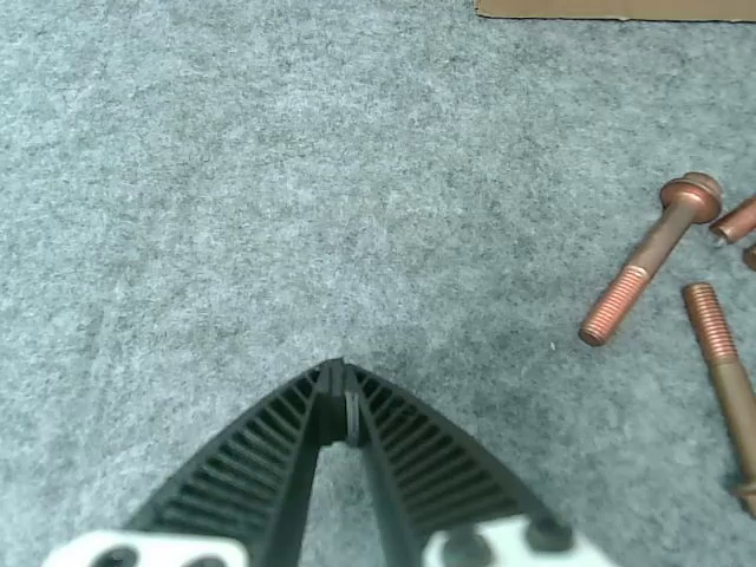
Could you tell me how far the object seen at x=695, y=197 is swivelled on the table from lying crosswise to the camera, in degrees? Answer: 45 deg
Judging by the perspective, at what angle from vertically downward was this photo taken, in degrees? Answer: 23 deg
